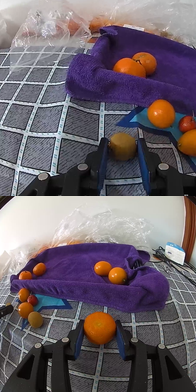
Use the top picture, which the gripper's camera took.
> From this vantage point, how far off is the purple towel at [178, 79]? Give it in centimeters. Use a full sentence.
The purple towel at [178, 79] sits 20.5 cm from the camera.
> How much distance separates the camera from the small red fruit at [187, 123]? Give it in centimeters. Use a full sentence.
The small red fruit at [187, 123] is at a depth of 12.5 cm.
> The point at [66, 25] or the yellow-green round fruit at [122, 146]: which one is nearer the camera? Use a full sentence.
The point at [66, 25] and the yellow-green round fruit at [122, 146] differ in depth, and the closer of them is the yellow-green round fruit at [122, 146].
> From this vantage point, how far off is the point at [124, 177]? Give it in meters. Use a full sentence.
From where the picture was taken, the point at [124, 177] is about 0.098 m away.
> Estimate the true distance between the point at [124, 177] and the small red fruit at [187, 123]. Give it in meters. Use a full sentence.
The distance separating the point at [124, 177] and the small red fruit at [187, 123] is roughly 0.095 m.
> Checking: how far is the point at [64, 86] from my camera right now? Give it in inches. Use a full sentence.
The point at [64, 86] is at a depth of 6.6 in.
